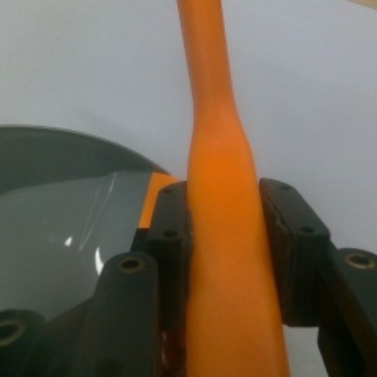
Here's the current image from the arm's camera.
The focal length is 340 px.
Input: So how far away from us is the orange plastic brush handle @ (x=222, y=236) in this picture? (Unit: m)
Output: ~0.085 metres
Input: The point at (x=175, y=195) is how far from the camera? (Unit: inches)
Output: ~4.0 inches
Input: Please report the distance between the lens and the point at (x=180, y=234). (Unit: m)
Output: ~0.077 metres
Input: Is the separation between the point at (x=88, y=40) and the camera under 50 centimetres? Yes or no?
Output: yes
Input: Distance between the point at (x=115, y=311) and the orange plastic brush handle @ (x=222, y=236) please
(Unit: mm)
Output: ~36 millimetres
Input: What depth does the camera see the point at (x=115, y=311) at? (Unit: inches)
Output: ~2.2 inches
